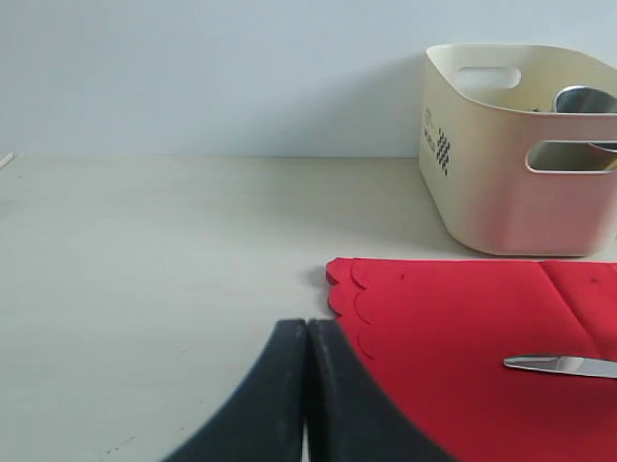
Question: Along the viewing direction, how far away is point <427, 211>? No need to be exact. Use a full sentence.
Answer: Point <427, 211> sits 0.54 m from the camera.

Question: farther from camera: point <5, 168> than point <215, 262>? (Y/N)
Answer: Y.

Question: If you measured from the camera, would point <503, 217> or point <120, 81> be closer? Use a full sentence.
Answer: The nearer to the camera, of point <503, 217> and point <120, 81>, is point <503, 217>.

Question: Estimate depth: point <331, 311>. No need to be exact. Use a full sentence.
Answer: Relative to the camera, point <331, 311> sits at a depth of 0.41 m.

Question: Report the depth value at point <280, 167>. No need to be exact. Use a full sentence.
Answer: The camera sees point <280, 167> at a depth of 0.64 m.

